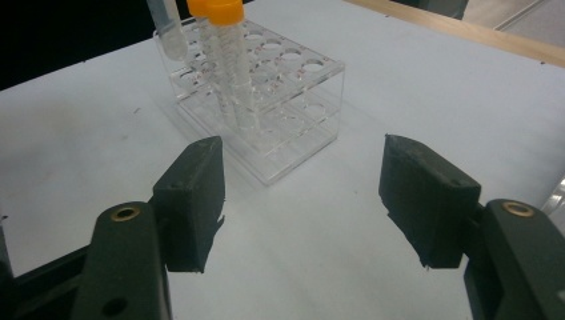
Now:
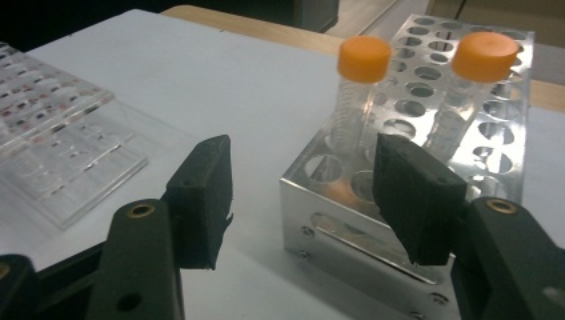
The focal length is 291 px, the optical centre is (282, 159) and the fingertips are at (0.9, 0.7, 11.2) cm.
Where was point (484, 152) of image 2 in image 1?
out of view
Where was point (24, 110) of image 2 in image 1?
[261, 70]
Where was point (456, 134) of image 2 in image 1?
out of view
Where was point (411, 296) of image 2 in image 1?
out of view
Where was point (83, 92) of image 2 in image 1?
[309, 60]
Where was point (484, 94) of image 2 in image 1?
out of view
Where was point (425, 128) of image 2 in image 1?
out of view
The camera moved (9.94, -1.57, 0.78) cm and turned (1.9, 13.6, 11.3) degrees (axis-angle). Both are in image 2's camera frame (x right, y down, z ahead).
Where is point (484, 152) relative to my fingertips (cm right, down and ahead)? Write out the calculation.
In image 1: out of view, so can't triangulate
Estimated depth: about 14.8 cm
Right of the camera = (x - centre x) * depth / focal length = (484 - 282) * 14.8 / 291 = 10.3 cm
Down from the camera = (y - centre y) * depth / focal length = (152 - 159) * 14.8 / 291 = -0.4 cm
From the fingertips = (right, down, depth) - fingertips = (10.3, -0.4, 14.8) - (0.9, 0.7, 11.2) = (9.4, -1.1, 3.6) cm
Between the fingers? no
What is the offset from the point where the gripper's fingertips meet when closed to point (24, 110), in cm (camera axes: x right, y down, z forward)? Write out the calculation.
In image 1: (261, 70)
Lens distortion: small
Corrected for the turn = (261, 70) rotated by (-1.9, -13.6, -11.3) degrees = (173, 89)
Disparity in x = 173 - 24 = 149 px
Pixels from centre = 173 - 282 = -109 px
Depth = (focal length * move right - pixels from centre * move ahead) / disparity = (291 * 9.94 - (-109) * 0.78) / 149 = (2892.54 - (-85.02)) / 149 = 2977.56 / 149 = 20.0 cm
Right of the camera: about -17.9 cm
Down from the camera: about -3.5 cm
From the fingertips = (right, down, depth) - fingertips = (-17.9, -3.5, 20.0) - (0.9, 0.7, 11.2) = (-18.8, -4.2, 8.8) cm
Between the fingers? no
